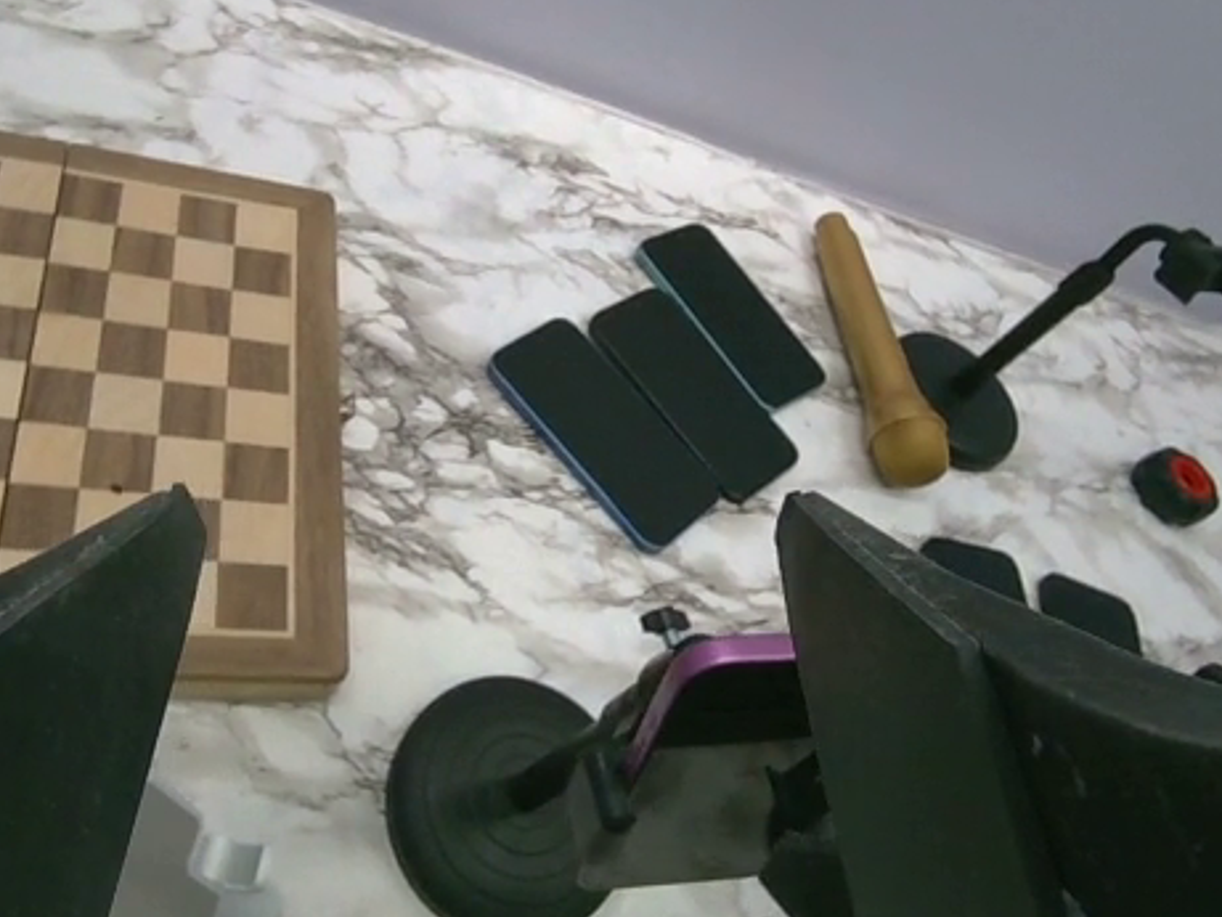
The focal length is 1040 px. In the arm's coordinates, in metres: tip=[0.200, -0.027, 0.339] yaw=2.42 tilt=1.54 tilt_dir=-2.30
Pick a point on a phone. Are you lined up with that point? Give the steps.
Phone: at (640, 470)
Where the gripper would land, going straight down: (217, 911)
Offset right in the picture: about 0.196 m
Offset up in the picture: about 0.251 m
Picture right, in the arm's axes = (cos(yaw), sin(yaw)) = (cos(2.42), sin(2.42)) = (-0.751, 0.661)
Picture up, in the arm's axes = (-sin(yaw), cos(yaw)) = (-0.661, -0.751)
Move = offset right * picture right + offset up * picture up = 0.196 * (-0.751, 0.661) + 0.251 * (-0.661, -0.751) = (-0.313, -0.059) m
New position = tip + move = (0.200, -0.027) + (-0.313, -0.059) = (-0.113, -0.086) m
Distance to move = sqrt((-0.313)^2 + (-0.059)^2) = 0.319 m
Lined up (within 0.02 m)? 0.319 >= 0.02, so no
